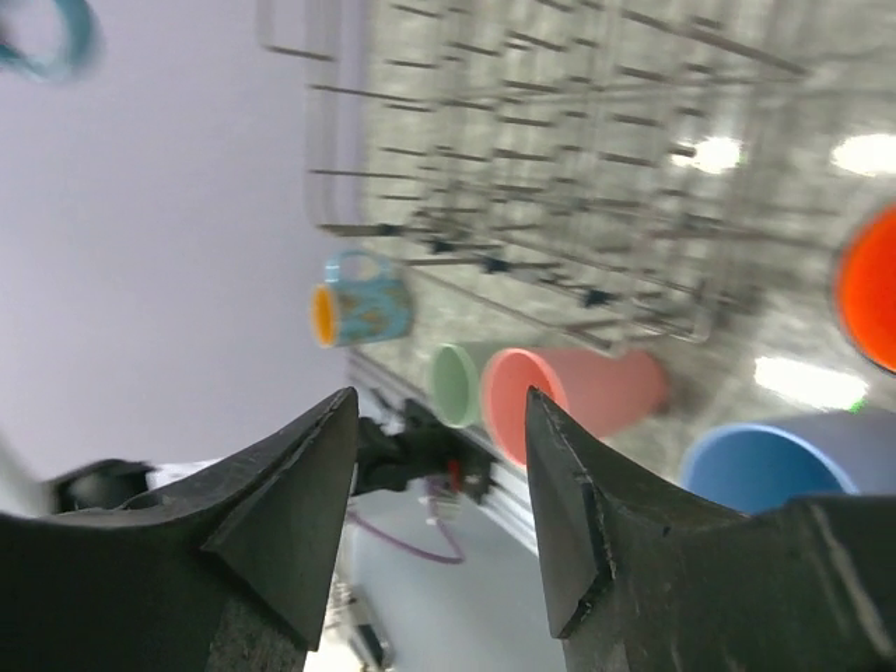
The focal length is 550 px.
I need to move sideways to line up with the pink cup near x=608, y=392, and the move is eleven centimetres right.
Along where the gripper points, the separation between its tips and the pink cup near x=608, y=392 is fourteen centimetres.
